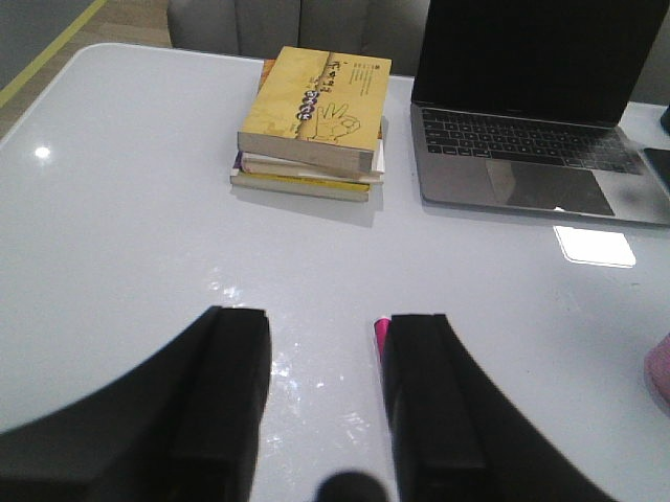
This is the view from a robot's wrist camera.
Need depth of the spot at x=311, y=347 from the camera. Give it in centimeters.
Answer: 42.9 centimeters
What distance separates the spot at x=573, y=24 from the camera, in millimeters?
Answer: 661 millimeters
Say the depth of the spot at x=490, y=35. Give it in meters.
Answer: 0.669 meters
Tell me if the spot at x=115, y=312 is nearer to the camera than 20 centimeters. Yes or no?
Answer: no
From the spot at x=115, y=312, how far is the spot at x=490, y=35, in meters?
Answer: 0.553 meters
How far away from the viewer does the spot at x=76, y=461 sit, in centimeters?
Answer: 6.0 centimeters
